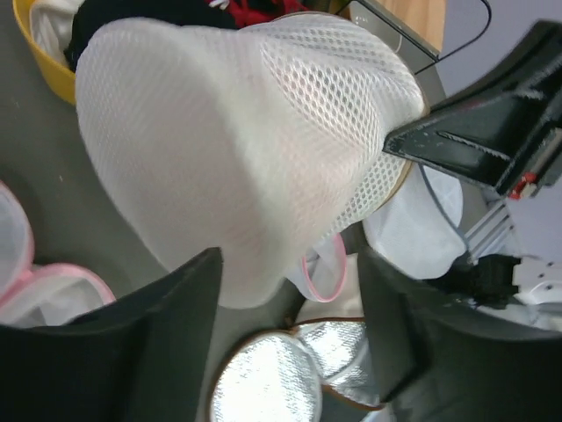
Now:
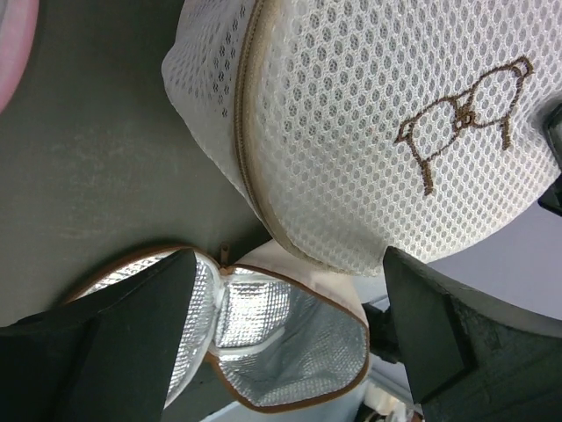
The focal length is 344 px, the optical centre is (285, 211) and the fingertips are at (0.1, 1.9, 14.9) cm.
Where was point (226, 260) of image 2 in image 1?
[290, 323]
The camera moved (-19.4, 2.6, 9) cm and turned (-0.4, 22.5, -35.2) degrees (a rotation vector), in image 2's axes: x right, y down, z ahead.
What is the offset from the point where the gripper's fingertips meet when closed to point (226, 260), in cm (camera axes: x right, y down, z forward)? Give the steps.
In image 1: (290, 323)
Lens distortion: small
Corrected for the turn = (290, 323) rotated by (0.4, -22.5, 35.2) degrees = (82, 270)
Shift in x = 82 - 226 = -144 px
Pixels from centre = 82 - 285 = -203 px
Depth = (focal length × move right - pixels from centre × move ahead) / shift = (344 × (-19.4) - (-203) × 9) / (-144) = (-6673.6 - (-1827)) / (-144) = -4846.6 / (-144) = 33.7 cm
Right of the camera = (x - centre x) × depth / focal length = (226 - 285) × 33.7 / 344 = -5.8 cm
Down from the camera = (y - centre y) × depth / focal length = (260 - 211) × 33.7 / 344 = 4.8 cm
Offset = (right, down, depth) - fingertips = (-5.8, 4.8, 33.7) - (0.1, 1.9, 14.9) = (-5.9, 2.9, 18.8) cm
Between the fingers? no
